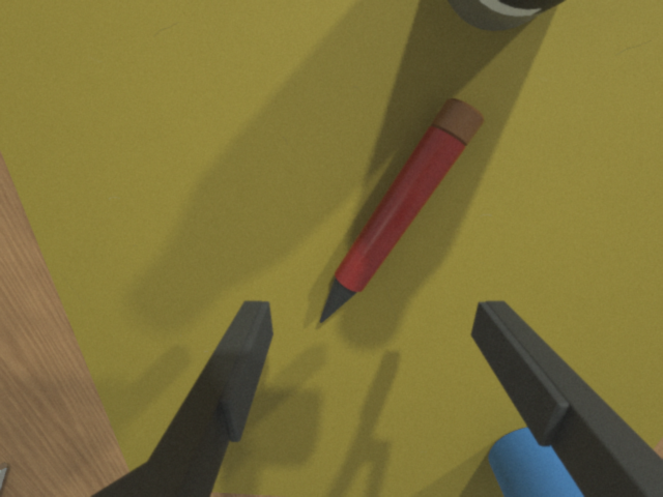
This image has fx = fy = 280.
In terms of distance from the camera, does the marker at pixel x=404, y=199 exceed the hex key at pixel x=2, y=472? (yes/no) no
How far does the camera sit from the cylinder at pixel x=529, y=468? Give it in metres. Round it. 0.16 metres
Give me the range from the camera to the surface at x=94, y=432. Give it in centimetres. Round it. 20 centimetres
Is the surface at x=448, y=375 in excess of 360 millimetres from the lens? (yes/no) no
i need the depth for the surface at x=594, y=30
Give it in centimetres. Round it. 10 centimetres
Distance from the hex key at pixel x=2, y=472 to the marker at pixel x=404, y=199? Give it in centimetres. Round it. 35 centimetres
